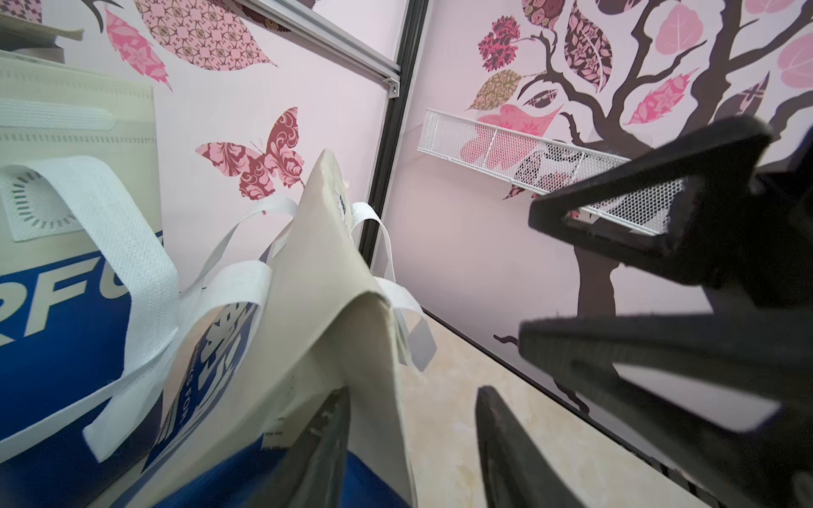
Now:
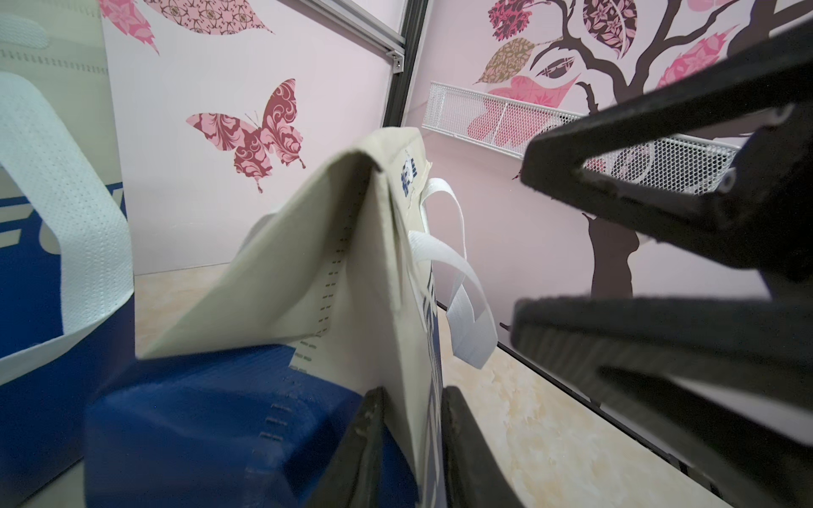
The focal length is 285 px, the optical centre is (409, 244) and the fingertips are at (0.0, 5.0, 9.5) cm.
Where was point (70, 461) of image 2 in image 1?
[115, 475]
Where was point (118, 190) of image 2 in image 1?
[162, 239]
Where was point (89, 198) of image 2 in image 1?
[149, 255]
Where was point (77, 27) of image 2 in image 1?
[134, 108]
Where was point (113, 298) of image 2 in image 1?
[162, 336]
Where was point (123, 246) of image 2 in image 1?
[173, 292]
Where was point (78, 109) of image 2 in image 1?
[134, 176]
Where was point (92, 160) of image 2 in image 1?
[147, 220]
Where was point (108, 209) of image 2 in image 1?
[163, 263]
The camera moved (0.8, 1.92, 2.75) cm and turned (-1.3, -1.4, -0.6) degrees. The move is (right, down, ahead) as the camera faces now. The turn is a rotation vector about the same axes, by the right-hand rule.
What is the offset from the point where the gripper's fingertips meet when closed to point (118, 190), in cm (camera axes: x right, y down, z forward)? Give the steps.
Same point in image 1: (162, 239)
Lens distortion: small
Without the rotation = (162, 239) rotated by (1.3, 1.4, 0.6) degrees = (174, 230)
Shift in x = 174 - 118 = 56 px
Pixels from centre = 174 - 409 = -235 px
Depth = (focal length · move right - pixels from centre · move ahead) / shift = (285 · 0.8 - (-235) · 2.75) / 56 = (228 - (-646.25)) / 56 = 874.25 / 56 = 15.6 cm
Right of the camera ≈ -16.0 cm
Down from the camera ≈ -2.7 cm
Offset = (right, down, depth) - fingertips = (-16.0, -2.7, 15.6) - (0.0, 5.0, 9.5) = (-16.0, -7.7, 6.1) cm
Is that point where the fingertips would close? no
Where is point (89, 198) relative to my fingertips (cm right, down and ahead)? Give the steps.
Same point in image 1: (149, 255)
Lens distortion: small
Without the rotation = (149, 255) rotated by (1.3, 1.4, 0.6) degrees = (162, 246)
Shift in x = 162 - 89 = 73 px
Pixels from centre = 162 - 409 = -247 px
Depth = (focal length · move right - pixels from centre · move ahead) / shift = (285 · 0.8 - (-247) · 2.75) / 73 = (228 - (-679.25)) / 73 = 907.25 / 73 = 12.4 cm
Right of the camera ≈ -14.0 cm
Down from the camera ≈ -1.8 cm
Offset = (right, down, depth) - fingertips = (-14.0, -1.8, 12.4) - (0.0, 5.0, 9.5) = (-14.0, -6.8, 2.9) cm
Is that point where the fingertips would close? no
